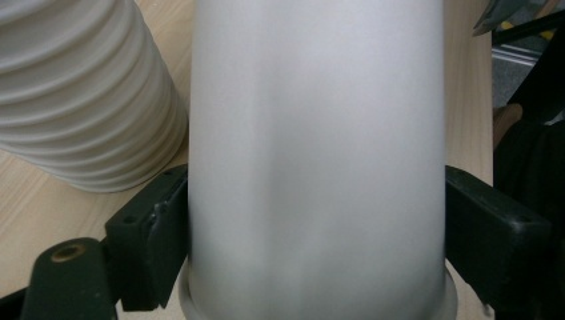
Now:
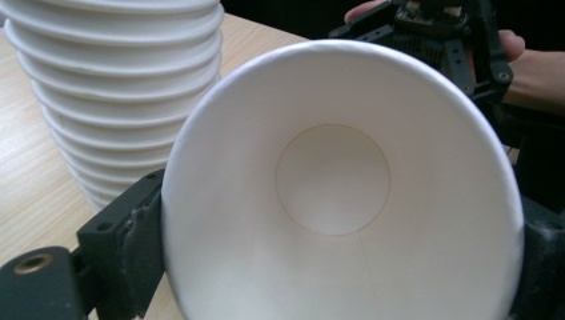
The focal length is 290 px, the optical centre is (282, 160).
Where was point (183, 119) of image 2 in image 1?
[40, 11]
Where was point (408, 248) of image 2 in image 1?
[419, 180]
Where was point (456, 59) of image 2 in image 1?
out of view
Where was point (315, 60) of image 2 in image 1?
out of view
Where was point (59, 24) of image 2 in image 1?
out of view
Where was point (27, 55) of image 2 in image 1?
out of view
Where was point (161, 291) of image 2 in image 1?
hidden
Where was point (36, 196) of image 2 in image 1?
out of view
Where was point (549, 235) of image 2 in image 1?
on the gripper
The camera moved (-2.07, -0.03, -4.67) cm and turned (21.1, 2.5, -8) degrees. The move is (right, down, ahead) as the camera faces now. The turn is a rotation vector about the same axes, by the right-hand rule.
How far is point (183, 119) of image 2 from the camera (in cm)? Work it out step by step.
In image 1: (40, 11)
Lens distortion: small
Without the rotation = (40, 11) rotated by (-21.1, -2.5, 8) degrees = (65, 97)
Disparity in x = 65 - 183 = -118 px
Pixels from centre = 65 - 282 = -217 px
Depth = (focal length * move right - pixels from centre * move ahead) / disparity = (290 * (-2.07) - (-217) * (-4.67)) / (-118) = (-600.3 - 1013.39) / (-118) = -1613.69 / (-118) = 13.7 cm
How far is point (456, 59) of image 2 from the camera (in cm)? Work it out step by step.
In image 1: out of view, so can't triangulate
Estimated depth ~ 18.5 cm
